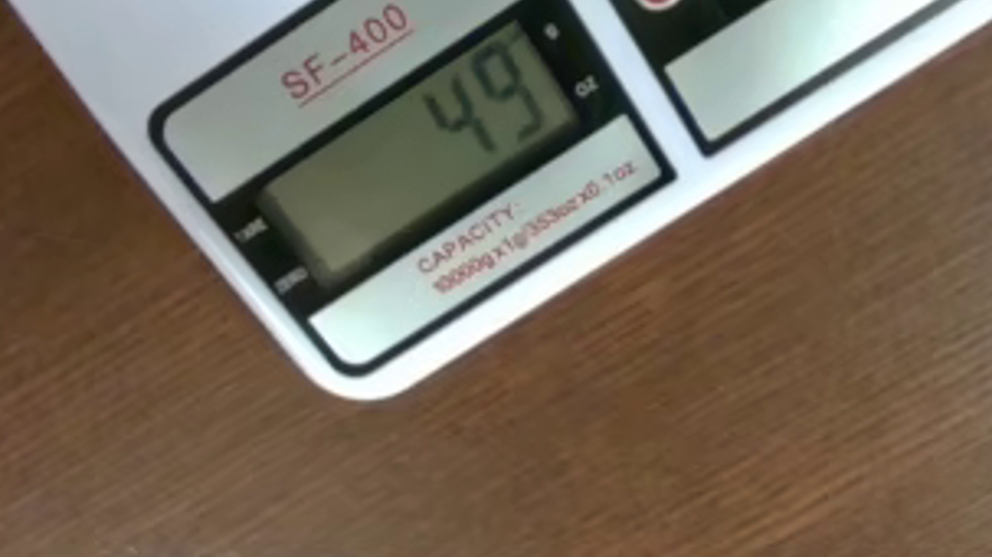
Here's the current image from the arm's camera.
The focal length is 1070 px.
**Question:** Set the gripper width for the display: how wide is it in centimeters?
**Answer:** The real-world width of the display is close to 1.9 cm.

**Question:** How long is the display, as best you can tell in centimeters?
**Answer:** The maximum extent of the display is roughly 5.0 cm.

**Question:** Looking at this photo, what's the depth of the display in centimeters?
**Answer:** In camera coordinates, the display has a depth of 17.5 cm.

